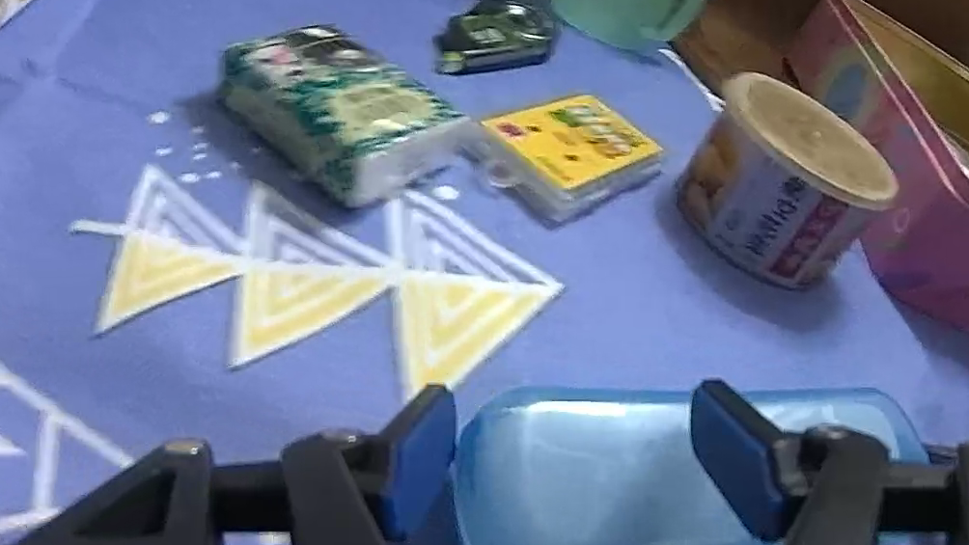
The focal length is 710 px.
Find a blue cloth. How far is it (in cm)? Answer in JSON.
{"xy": [39, 143], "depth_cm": 17.2}
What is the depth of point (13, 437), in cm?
11.1
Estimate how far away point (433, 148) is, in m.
0.236
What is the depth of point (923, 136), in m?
0.327
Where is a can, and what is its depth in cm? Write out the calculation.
Location: (779, 186)
Opposite edges: (707, 134), (855, 240)
Size in the image = √((855 − 707)² + (240 − 134)²) = 182 px
Real size ≈ 7.3 cm
Distance from the camera = focal length × real size / size in the image = 710 × 7.3 / 182 = 28.5 cm
